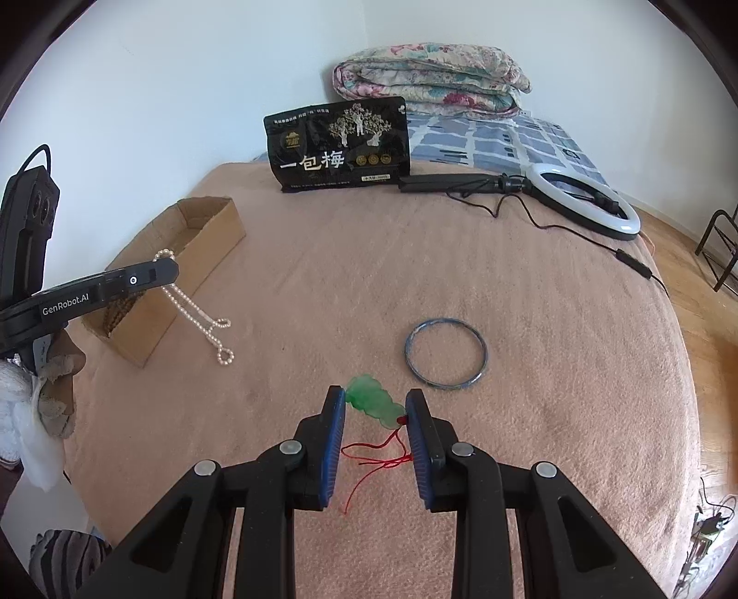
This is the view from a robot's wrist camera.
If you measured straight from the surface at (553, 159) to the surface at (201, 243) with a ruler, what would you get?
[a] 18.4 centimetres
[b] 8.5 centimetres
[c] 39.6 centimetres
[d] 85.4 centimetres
[d] 85.4 centimetres

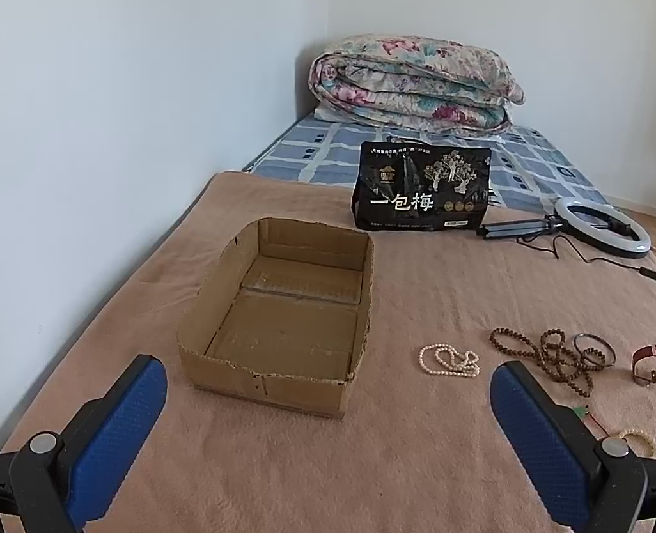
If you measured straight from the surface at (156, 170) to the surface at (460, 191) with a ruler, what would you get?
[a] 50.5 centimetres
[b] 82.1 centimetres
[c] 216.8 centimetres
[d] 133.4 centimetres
[a] 50.5 centimetres

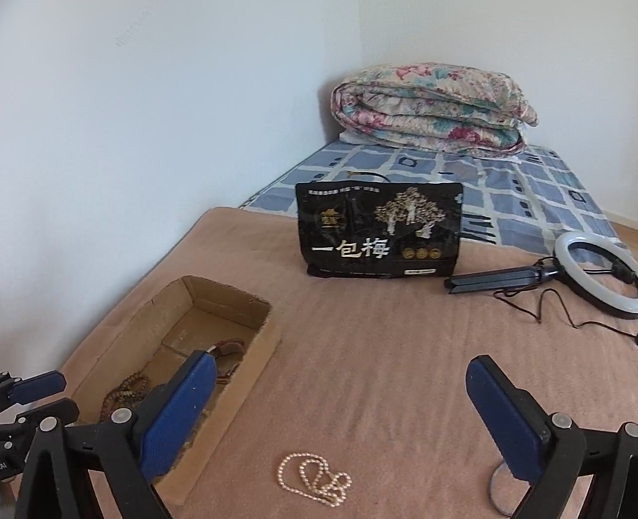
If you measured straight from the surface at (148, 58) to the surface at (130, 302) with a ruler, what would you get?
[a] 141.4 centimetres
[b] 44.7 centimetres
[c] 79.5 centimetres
[b] 44.7 centimetres

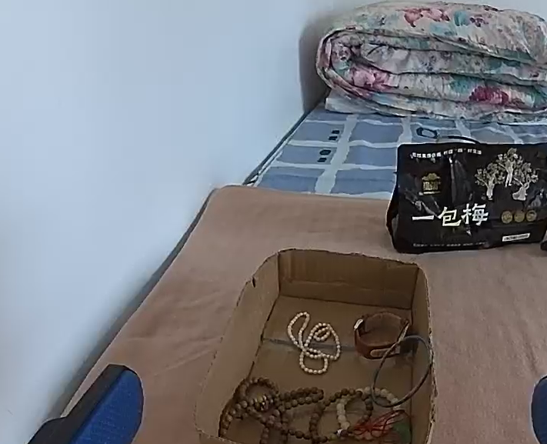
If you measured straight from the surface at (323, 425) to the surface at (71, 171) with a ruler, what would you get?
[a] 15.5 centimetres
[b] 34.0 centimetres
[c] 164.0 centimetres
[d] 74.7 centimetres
[b] 34.0 centimetres

